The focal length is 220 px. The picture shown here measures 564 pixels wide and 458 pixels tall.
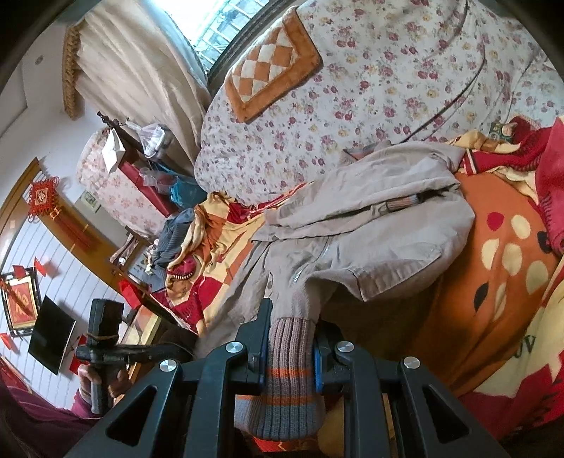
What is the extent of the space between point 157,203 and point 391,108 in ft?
4.606

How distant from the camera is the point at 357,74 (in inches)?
15.55

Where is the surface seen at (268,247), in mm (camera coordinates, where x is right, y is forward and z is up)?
(-33, 469, 6)

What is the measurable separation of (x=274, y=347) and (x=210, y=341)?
0.398 m

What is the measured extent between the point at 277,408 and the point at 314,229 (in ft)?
1.063

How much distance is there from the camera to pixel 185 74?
71.0 centimetres

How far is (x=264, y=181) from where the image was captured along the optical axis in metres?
0.773

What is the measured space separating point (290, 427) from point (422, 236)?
0.723 ft

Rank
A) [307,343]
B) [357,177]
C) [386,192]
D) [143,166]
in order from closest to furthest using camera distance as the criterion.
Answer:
[307,343] < [386,192] < [357,177] < [143,166]

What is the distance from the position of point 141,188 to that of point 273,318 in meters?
1.540

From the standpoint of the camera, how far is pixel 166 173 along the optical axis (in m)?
1.214

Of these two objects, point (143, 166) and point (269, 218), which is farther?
point (143, 166)

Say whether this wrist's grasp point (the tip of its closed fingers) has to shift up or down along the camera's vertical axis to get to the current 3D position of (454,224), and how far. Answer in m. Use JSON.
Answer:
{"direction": "up", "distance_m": 0.064}

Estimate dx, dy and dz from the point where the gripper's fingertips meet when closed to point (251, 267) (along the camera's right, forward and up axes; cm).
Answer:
(-7.0, 33.7, 0.0)

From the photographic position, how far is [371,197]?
286 millimetres

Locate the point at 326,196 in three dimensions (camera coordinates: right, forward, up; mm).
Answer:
(79, 384, 99)

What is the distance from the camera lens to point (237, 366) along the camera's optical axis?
0.072 metres

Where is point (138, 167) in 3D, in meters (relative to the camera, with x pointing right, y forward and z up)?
(-1.016, 1.194, 0.583)

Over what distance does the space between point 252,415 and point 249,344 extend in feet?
0.099

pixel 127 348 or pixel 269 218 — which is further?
pixel 269 218

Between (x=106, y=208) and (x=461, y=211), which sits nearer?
(x=461, y=211)

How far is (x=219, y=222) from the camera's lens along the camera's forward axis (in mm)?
859

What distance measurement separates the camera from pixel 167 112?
35.19 inches

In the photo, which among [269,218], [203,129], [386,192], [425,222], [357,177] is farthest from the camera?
[203,129]

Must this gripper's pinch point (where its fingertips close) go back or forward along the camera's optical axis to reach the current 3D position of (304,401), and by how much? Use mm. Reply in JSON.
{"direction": "back", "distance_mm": 63}

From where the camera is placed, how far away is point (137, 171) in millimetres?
1162

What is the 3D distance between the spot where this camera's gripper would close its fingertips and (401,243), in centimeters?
16.3
